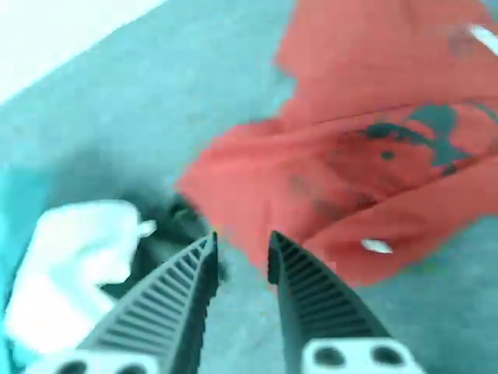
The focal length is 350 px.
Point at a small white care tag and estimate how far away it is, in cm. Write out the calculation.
Location: (377, 246)
Opposite edges: (361, 242), (391, 249)
Size in pixels = sqrt((391 - 361)^2 + (249 - 242)^2) = 31 px
True size: about 2.3 cm
Depth = focal length * true size / size in pixels = 350 * 2.3 / 31 = 26.0 cm
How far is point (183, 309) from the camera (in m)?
0.090
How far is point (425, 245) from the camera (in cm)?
27.1
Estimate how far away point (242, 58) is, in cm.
32.6
